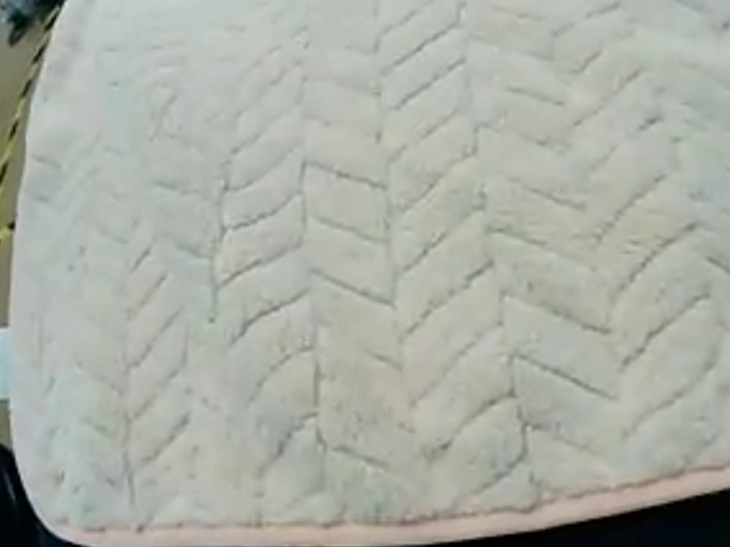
What's the depth to the spot at (708,73), in millimeters?
Answer:
128 mm
The spot at (278,312) — depth, in millimeters?
Answer:
150 mm
Range to the towel seen at (582,157), in millimeters?
Answer:
133 mm
